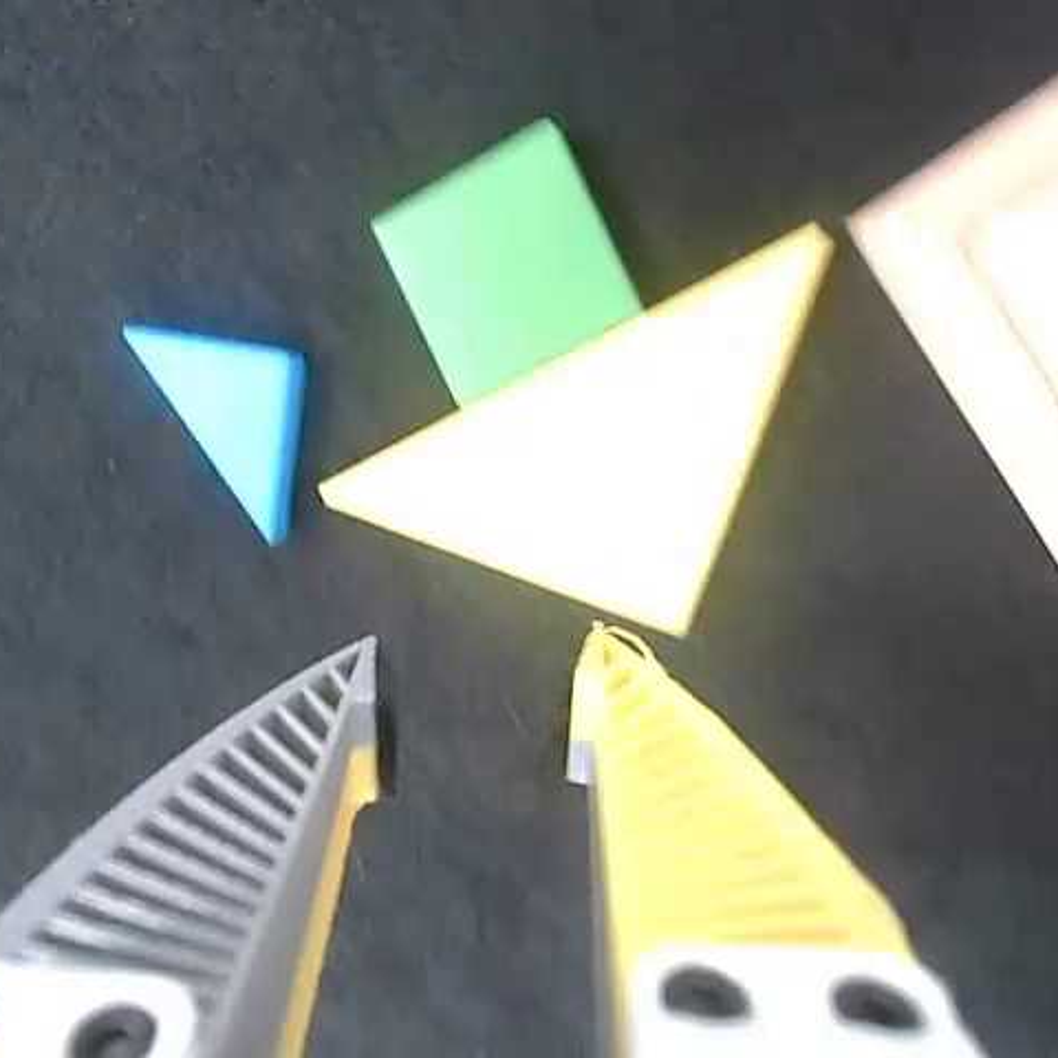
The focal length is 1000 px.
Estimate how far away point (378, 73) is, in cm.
17.2
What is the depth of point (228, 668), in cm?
20.2
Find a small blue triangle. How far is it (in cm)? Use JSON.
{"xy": [232, 406], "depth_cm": 18.3}
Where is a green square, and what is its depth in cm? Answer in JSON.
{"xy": [508, 263], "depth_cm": 16.5}
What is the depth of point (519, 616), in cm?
18.6
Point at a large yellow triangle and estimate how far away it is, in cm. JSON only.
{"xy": [607, 463], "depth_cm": 16.7}
